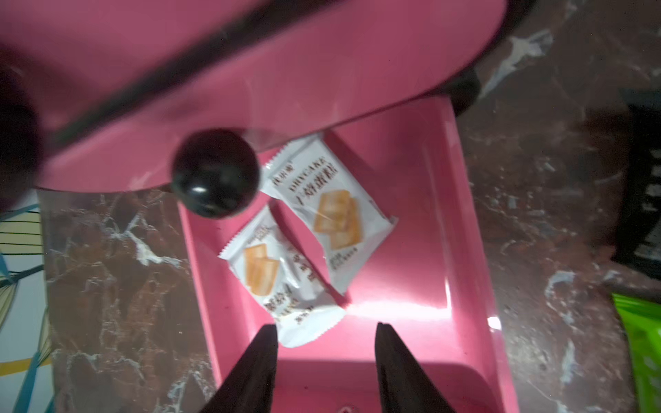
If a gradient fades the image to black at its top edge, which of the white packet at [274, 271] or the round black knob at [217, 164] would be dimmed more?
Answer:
The round black knob
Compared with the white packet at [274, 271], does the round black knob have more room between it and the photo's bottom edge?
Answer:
Yes
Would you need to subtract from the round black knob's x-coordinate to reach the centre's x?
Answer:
No
